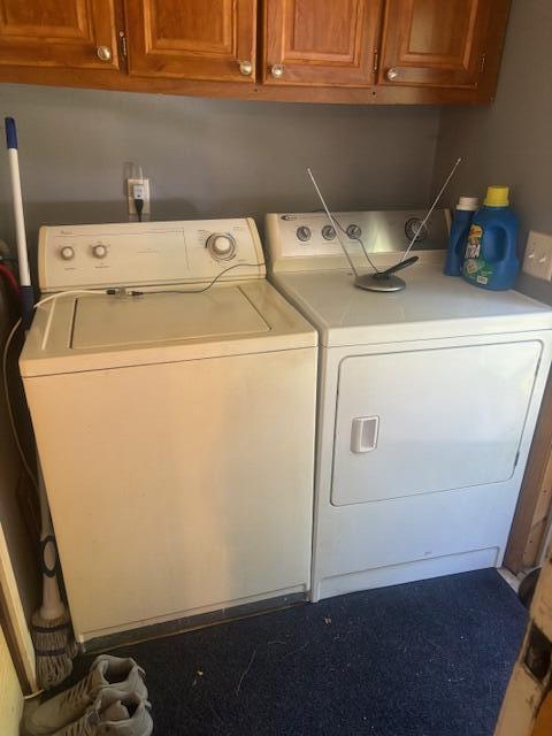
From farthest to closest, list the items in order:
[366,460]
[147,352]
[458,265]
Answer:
[458,265]
[366,460]
[147,352]

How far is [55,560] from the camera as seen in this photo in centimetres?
158

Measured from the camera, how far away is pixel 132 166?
188 cm

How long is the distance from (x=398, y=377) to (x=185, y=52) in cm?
103

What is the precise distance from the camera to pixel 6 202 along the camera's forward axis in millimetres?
1778

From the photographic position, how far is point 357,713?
4.73 feet

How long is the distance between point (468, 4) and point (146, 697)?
2106 millimetres

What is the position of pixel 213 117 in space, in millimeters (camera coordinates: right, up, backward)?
(-212, 847, -1897)

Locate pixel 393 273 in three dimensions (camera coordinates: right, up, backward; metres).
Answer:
(0.38, 0.30, -1.80)

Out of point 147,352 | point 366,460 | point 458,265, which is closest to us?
point 147,352

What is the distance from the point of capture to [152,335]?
4.49 ft

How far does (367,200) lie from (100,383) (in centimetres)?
135

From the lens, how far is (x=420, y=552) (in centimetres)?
179

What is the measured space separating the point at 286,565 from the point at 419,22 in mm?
1634

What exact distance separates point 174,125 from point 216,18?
1.47ft

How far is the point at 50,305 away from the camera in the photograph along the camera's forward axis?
5.20 feet

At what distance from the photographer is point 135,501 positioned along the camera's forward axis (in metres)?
1.43

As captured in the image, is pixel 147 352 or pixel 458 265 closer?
pixel 147 352

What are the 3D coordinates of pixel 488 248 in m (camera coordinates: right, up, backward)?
(0.65, 0.37, -1.72)

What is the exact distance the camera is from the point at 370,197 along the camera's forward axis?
216 centimetres

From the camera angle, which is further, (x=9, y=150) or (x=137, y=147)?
(x=137, y=147)

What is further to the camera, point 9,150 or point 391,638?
point 391,638

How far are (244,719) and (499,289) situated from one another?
1403 millimetres
